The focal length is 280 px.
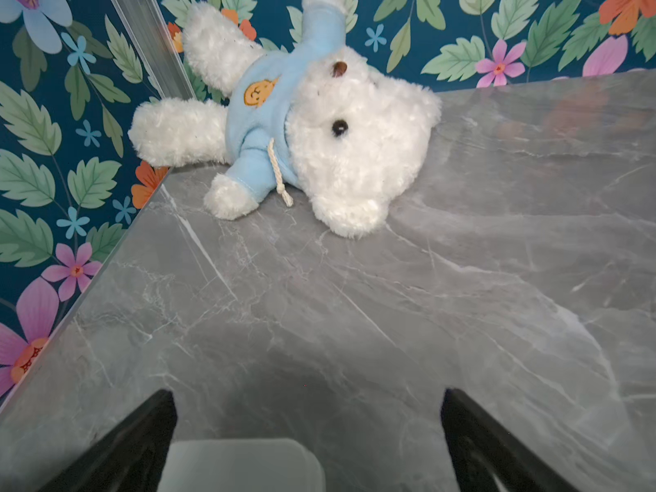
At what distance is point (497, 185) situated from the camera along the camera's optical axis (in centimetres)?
26.3

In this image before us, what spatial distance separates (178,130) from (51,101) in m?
0.138

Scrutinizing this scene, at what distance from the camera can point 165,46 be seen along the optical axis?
388 millimetres

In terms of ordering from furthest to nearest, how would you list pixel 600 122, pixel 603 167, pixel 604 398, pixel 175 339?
pixel 600 122 > pixel 603 167 > pixel 175 339 > pixel 604 398

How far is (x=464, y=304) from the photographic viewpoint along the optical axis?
19.5cm

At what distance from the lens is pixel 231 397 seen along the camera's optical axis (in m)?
0.174

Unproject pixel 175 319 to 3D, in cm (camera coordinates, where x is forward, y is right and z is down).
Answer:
(21.4, -12.3, 5.5)

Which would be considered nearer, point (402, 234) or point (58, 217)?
point (402, 234)

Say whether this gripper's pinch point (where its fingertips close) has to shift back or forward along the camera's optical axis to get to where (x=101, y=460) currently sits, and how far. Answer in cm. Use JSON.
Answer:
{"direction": "back", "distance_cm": 3.3}

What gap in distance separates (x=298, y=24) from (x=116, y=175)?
30.8 centimetres

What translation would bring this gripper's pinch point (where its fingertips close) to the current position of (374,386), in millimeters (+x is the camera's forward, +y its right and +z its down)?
(75, 33, 30)

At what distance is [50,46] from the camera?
0.899ft

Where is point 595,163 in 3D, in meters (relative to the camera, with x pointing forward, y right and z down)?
(0.268, 0.246, -0.071)

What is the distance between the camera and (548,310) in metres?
0.187

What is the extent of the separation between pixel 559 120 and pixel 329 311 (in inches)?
12.83

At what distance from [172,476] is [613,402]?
0.244 m

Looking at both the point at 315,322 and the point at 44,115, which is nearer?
the point at 315,322

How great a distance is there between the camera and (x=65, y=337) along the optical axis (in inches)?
8.44

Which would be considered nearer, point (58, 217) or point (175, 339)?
point (175, 339)

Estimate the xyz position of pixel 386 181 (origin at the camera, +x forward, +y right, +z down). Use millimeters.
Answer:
(219, 45, -48)

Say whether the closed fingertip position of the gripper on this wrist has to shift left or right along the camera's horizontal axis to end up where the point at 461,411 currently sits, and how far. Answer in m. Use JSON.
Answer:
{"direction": "right", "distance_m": 0.046}

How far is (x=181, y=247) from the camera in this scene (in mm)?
262

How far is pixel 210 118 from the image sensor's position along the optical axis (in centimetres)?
28.7

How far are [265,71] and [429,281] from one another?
224 mm

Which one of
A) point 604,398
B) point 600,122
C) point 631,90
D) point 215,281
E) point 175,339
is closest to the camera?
point 604,398

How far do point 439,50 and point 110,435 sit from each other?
1.557ft

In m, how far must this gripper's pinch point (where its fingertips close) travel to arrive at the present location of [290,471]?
0.083
